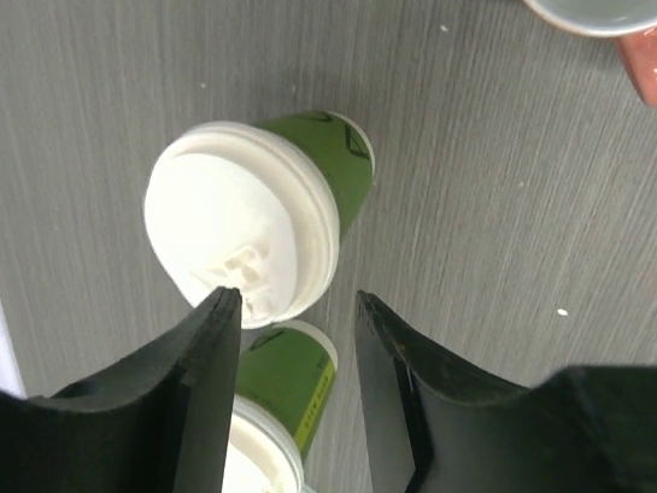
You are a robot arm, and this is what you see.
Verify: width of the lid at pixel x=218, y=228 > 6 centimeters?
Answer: yes
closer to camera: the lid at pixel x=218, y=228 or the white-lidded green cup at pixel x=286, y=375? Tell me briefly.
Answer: Going with the lid.
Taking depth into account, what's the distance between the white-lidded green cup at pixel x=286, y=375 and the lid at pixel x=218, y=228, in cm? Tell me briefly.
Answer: approx 13.9 centimeters
